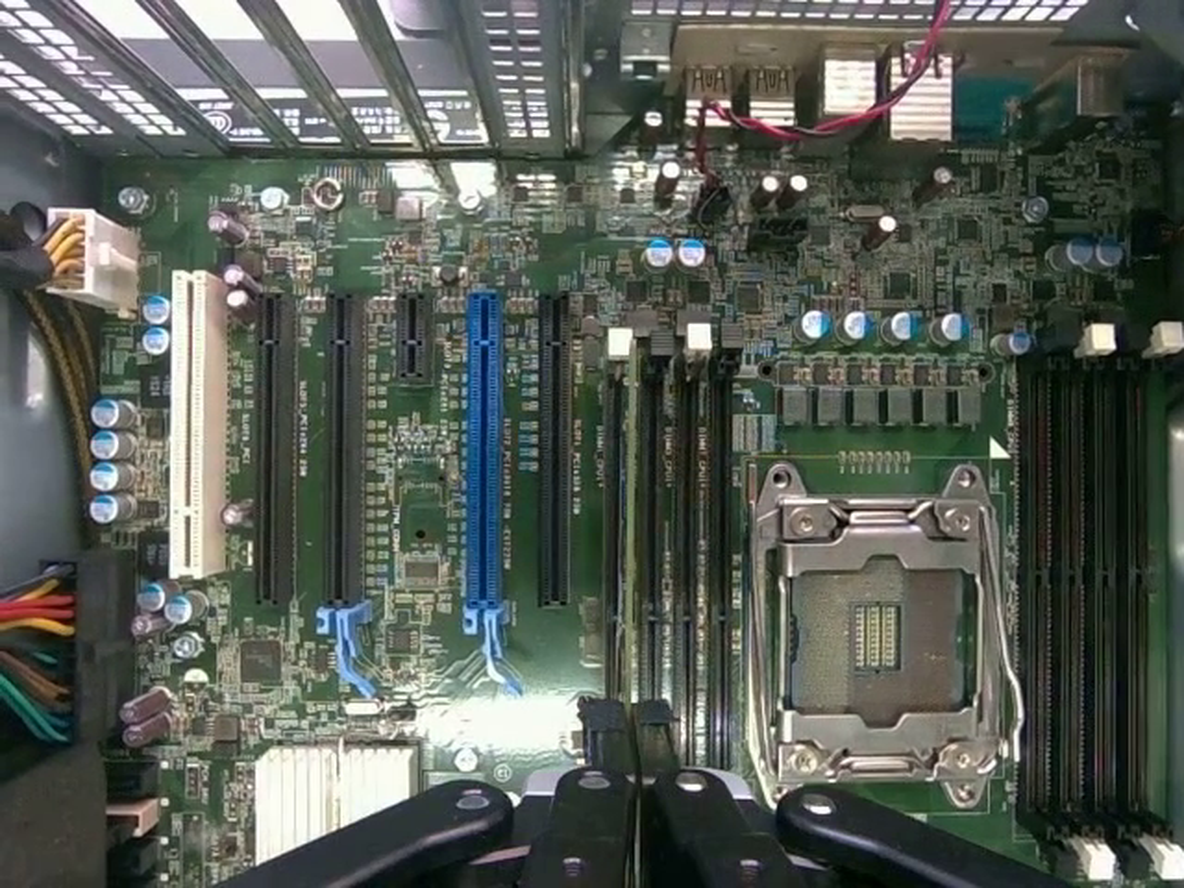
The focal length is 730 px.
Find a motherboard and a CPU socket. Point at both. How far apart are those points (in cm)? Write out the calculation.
Motherboard: pixel (511, 448), depth ≈ 21.6 cm
CPU socket: pixel (881, 676), depth ≈ 21.4 cm
Offset in the image plane ≈ 12.8 cm
Depth offset = 21.6 − 21.4 = 0.2 cm
Total distance = √(offset in the image plane² + depth offset²) = √(12.8² + 0.2²) = 12.8 cm
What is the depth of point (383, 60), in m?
0.165
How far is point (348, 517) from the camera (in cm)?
21.3
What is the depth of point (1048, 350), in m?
0.207
